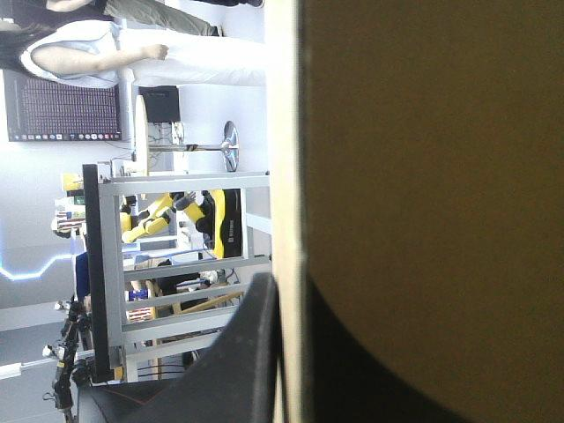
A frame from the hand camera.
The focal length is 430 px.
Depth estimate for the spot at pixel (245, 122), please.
3.02 m
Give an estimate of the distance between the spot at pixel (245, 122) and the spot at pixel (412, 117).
2.99 m
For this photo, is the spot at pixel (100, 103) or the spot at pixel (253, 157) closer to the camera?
the spot at pixel (253, 157)
